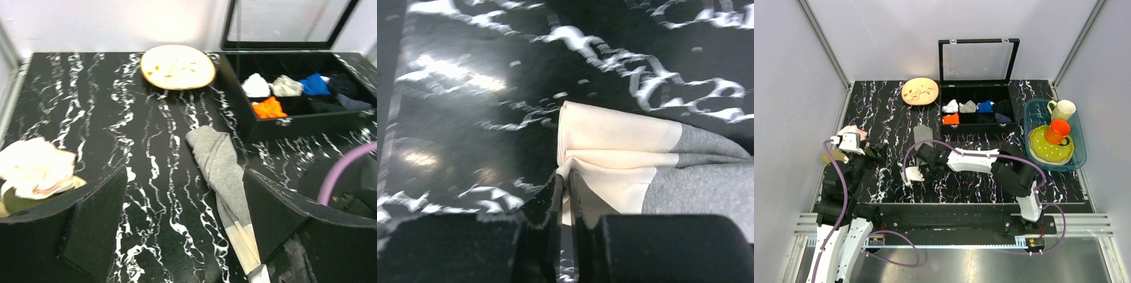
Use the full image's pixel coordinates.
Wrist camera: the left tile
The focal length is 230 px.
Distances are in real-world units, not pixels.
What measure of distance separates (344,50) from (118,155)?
891mm

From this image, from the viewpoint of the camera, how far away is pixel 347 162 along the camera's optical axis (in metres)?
0.196

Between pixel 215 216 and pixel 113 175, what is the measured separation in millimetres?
324

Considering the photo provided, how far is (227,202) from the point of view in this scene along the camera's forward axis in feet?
1.367

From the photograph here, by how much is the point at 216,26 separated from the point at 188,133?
0.368m

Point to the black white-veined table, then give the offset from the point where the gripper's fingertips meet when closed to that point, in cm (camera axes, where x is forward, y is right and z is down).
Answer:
(88, 100), offset (39.2, -23.6, -12.1)

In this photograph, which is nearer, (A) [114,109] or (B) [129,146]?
(B) [129,146]

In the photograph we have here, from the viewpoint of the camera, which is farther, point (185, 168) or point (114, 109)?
point (114, 109)

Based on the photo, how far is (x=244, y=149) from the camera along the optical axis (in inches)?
20.05

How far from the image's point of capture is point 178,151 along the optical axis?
1.593ft

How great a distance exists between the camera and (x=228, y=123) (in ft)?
1.808

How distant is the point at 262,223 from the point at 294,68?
662mm

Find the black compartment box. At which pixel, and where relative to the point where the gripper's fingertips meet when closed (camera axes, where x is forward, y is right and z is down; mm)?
[295, 118], offset (332, 224, -73)

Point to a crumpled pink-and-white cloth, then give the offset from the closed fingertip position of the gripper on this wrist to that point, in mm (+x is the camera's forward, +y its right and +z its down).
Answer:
[35, 168], offset (204, -237, 19)

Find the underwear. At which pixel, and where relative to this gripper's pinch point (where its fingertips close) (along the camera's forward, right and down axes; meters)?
(219, 162), offset (0.305, 0.061, 0.018)

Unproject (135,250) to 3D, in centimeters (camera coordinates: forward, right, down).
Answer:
(36.3, -8.5, 17.0)

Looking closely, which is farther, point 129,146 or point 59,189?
point 129,146

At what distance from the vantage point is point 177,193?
42.9 centimetres

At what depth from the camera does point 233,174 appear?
0.450 meters

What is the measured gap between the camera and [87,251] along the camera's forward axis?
9.0cm

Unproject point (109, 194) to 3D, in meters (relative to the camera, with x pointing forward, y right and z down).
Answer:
(0.115, -0.040, 0.026)
